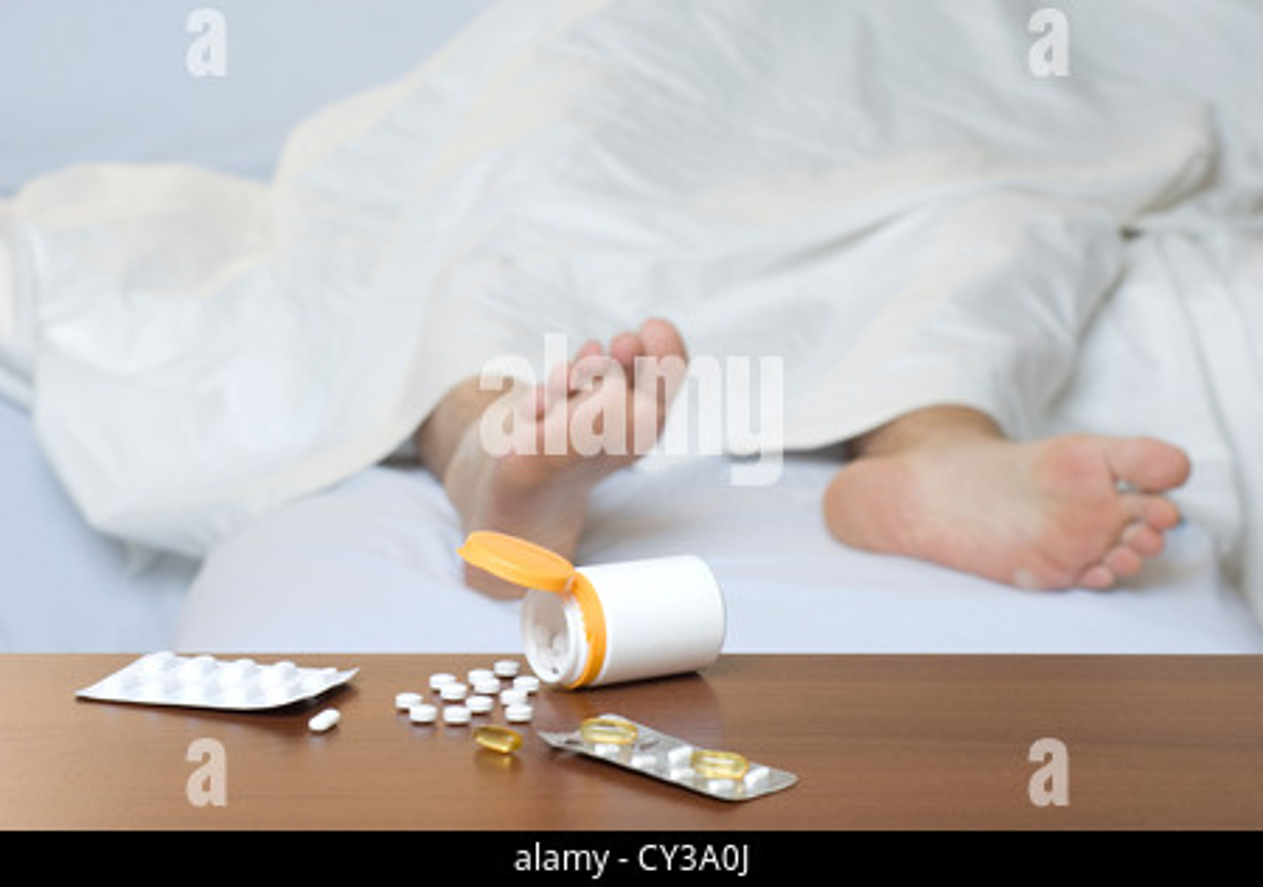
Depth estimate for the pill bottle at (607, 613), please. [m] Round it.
0.85m
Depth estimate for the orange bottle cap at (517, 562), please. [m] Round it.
0.87m
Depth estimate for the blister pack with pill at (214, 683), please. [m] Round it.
0.84m
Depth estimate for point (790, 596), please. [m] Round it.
1.24m
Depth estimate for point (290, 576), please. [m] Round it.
1.29m
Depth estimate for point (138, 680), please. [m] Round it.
0.85m
